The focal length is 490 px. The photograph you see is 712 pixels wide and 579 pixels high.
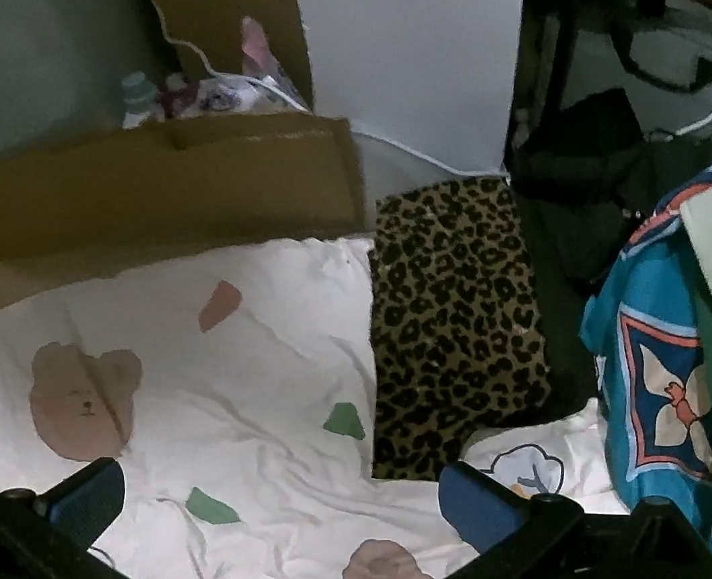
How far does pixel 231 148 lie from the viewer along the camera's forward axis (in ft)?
1.908

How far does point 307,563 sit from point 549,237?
490mm

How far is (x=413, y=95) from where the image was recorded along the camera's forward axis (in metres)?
0.563

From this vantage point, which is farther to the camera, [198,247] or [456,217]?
[198,247]

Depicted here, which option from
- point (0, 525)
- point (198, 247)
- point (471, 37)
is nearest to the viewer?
point (0, 525)

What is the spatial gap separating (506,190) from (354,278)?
230 mm

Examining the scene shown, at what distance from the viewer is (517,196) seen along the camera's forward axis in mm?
658

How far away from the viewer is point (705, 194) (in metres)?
0.315

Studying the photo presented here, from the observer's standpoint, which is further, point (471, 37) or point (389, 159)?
point (389, 159)

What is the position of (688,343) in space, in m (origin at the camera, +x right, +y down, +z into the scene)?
(0.269, 0.033, 0.341)

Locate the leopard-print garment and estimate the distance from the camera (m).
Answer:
[450, 321], 0.547 m

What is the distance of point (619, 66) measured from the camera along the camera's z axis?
0.648 m

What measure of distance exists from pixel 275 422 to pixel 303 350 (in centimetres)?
9.6

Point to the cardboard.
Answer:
(135,194)

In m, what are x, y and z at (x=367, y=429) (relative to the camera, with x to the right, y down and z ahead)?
(0.015, 0.154, 0.550)

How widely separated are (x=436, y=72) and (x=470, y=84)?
4.5 cm

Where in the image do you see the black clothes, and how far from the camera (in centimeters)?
[604, 174], 61.2 centimeters

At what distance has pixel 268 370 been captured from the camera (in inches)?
23.81

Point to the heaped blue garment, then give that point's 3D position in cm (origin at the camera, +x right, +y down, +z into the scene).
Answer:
(644, 362), at (26.2, 5.6, 40.0)

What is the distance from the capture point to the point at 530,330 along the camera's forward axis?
1.811 ft

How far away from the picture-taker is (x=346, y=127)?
570 millimetres

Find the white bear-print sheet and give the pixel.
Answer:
(228,376)
